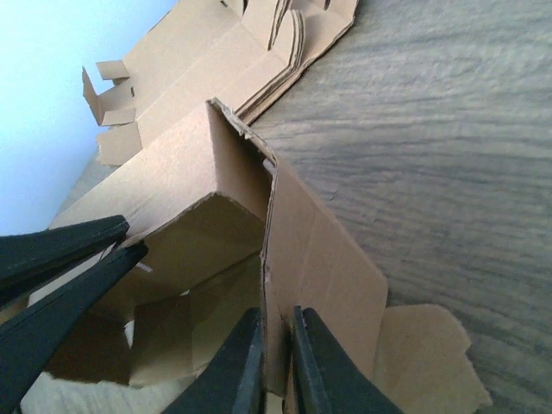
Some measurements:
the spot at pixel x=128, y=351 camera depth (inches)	8.4
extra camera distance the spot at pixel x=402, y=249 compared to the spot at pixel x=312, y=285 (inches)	2.3
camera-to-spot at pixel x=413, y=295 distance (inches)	6.1
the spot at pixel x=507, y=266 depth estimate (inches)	5.4
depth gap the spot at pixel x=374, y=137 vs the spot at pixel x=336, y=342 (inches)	5.4
